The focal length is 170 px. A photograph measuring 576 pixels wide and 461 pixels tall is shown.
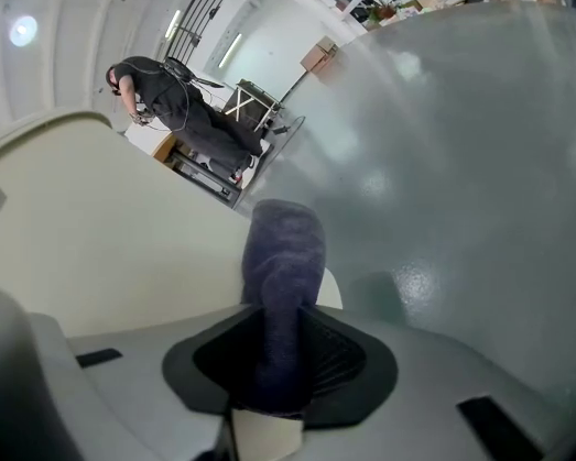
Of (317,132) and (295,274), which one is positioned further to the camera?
(317,132)

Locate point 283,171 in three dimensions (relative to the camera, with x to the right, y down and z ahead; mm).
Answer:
(-18, -267, 718)

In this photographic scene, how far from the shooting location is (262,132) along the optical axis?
8.733 ft

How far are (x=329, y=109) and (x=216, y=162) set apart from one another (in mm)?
1635

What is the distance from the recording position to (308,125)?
2.512 feet

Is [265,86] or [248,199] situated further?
[265,86]

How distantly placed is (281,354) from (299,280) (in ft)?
0.174

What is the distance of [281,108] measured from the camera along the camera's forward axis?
7.982ft

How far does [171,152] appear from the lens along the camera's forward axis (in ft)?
3.750

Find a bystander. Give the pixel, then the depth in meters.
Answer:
[173, 99], 0.761 meters

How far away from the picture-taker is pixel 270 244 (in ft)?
0.389

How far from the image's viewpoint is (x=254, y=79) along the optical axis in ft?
12.292

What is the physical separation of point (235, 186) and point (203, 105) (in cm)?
75.6

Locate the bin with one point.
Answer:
(111, 242)

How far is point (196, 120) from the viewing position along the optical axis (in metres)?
0.885

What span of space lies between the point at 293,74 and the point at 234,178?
4.220 metres

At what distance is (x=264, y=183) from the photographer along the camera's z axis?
88.0 cm

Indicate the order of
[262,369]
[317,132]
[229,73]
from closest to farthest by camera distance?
[262,369]
[317,132]
[229,73]

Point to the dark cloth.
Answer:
(281, 275)

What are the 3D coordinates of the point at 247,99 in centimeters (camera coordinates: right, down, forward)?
(-54.4, -180.4, 186.5)
